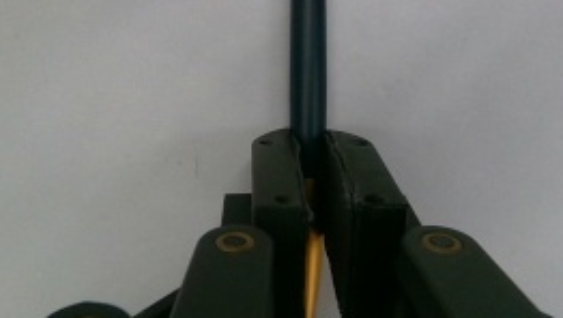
Question: Between pixel x=22, y=235 and the pencil near x=306, y=24, how far is it?
Answer: 8.6 cm

Question: does the pencil near x=306, y=24 sit further than 20 cm away from the lens
Answer: no

Question: How far is pixel x=443, y=91 from me, looking through this camera?
Answer: 11.0 cm

Question: Could you tell me how far apart pixel x=304, y=56 and pixel x=35, y=134 really are?
Answer: 6.6 cm

Question: How far does the camera sit from pixel x=220, y=106?
Answer: 10.9 cm

